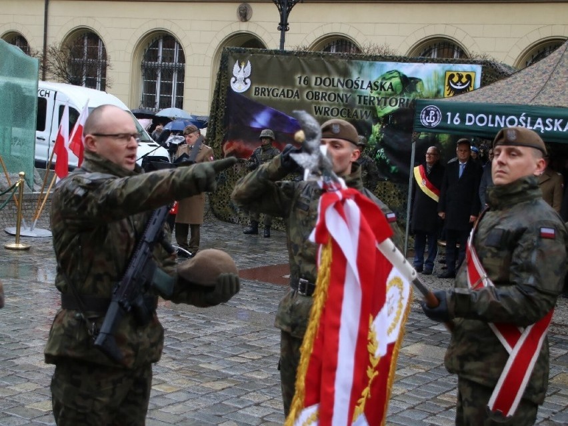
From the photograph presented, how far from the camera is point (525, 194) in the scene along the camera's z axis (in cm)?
404

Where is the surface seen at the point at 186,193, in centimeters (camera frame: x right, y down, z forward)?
(-37, -8, 332)

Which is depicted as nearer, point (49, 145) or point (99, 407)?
point (99, 407)

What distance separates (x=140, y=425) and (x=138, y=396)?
0.45 ft

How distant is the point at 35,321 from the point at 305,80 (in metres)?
8.67

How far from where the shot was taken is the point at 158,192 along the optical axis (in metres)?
3.35

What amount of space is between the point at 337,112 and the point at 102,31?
19987 millimetres

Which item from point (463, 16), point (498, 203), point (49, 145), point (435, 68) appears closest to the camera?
point (498, 203)

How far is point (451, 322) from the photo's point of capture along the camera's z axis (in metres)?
4.09

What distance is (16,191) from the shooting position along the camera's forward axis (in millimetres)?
14125

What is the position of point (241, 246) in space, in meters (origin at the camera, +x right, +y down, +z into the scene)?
(-0.69, 0.53, 13.97)

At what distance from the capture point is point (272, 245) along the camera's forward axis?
14391 millimetres

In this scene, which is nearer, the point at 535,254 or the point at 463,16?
the point at 535,254

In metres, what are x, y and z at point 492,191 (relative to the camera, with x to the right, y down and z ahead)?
(0.99, -0.10, 4.15)

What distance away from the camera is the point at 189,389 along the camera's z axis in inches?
251

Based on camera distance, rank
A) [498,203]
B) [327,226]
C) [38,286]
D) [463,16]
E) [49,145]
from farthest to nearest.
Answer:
[463,16]
[49,145]
[38,286]
[498,203]
[327,226]

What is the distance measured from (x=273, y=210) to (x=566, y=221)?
6.31 m

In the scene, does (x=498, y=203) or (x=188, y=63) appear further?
(x=188, y=63)

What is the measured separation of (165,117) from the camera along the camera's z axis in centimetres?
2664

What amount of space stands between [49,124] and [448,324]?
16490mm

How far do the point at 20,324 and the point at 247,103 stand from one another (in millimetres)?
8984

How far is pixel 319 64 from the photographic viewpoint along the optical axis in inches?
610

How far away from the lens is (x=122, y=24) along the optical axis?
3256 centimetres
